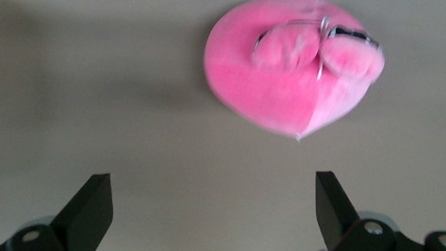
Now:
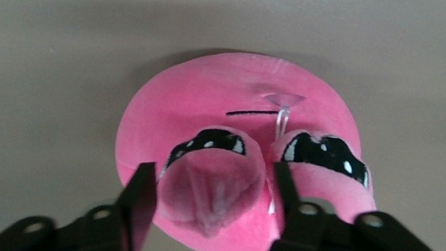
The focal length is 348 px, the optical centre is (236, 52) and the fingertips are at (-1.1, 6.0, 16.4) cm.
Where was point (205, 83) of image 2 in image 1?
[271, 7]
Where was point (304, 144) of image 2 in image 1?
[341, 29]
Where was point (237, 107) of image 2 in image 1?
[295, 17]
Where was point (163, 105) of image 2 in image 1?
[244, 19]
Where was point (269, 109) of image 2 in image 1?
[315, 19]
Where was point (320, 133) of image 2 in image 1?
[350, 27]
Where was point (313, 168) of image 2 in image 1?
[347, 37]
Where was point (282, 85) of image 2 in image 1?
[322, 9]
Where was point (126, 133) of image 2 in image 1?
[217, 40]
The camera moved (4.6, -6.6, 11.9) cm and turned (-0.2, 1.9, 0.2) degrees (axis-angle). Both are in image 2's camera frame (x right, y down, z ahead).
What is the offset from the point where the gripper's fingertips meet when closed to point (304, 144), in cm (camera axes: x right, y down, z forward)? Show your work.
Same point in image 1: (341, 29)
Lens distortion: small
Corrected for the turn = (341, 29) rotated by (0.2, -1.9, -0.2) degrees = (328, 28)
Shift in y = 28 - 144 = -116 px
Pixels from centre = 28 - 52 = -24 px
Depth = (focal length · move down - pixels from centre · move ahead) / shift = (348 · (-6.6) - (-24) · 11.9) / (-116) = (-2296.8 - (-285.6)) / (-116) = -2011.2 / (-116) = 17.3 cm
Right of the camera = (x - centre x) · depth / focal length = (304 - 236) · 17.3 / 348 = 3.4 cm
Down from the camera = (y - centre y) · depth / focal length = (144 - 52) · 17.3 / 348 = 4.6 cm
Offset = (right, down, depth) - fingertips = (3.4, 4.6, 17.3) - (-1.1, 6.0, 16.4) = (4.5, -1.4, 0.9) cm
Is that point where the fingertips would close? maybe
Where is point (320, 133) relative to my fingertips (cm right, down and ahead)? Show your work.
Same point in image 1: (350, 27)
Lens distortion: small
Corrected for the turn = (350, 27) rotated by (0.2, -1.9, -0.2) degrees = (337, 26)
Shift in y = 26 - 133 = -107 px
Pixels from centre = 26 - 52 = -26 px
Depth = (focal length · move down - pixels from centre · move ahead) / shift = (348 · (-6.6) - (-26) · 11.9) / (-107) = (-2296.8 - (-309.4)) / (-107) = -1987.4 / (-107) = 18.6 cm
Right of the camera = (x - centre x) · depth / focal length = (320 - 236) · 18.6 / 348 = 4.5 cm
Down from the camera = (y - centre y) · depth / focal length = (133 - 52) · 18.6 / 348 = 4.3 cm
Offset = (right, down, depth) - fingertips = (4.5, 4.3, 18.6) - (-1.1, 6.0, 16.4) = (5.6, -1.7, 2.2) cm
Is that point where the fingertips would close? no
